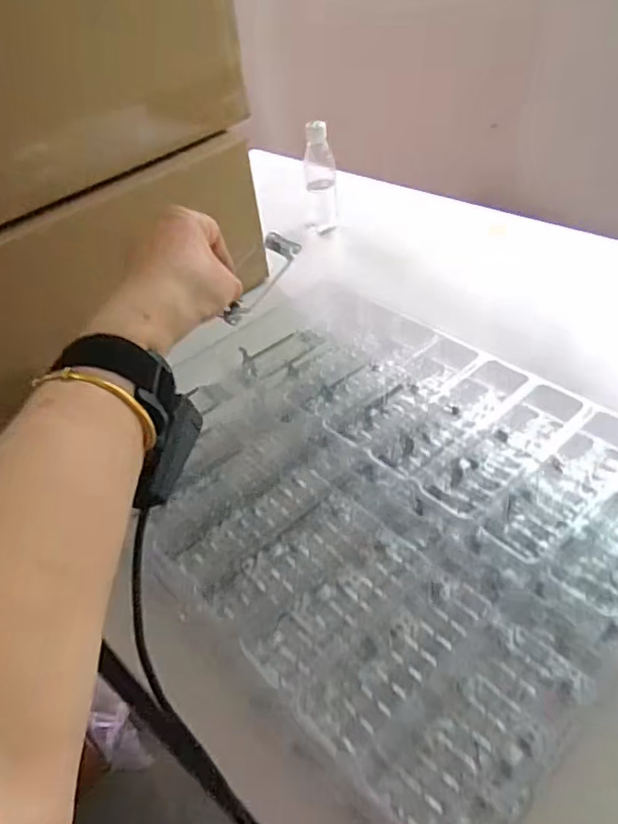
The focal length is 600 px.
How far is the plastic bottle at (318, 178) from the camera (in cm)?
99.9
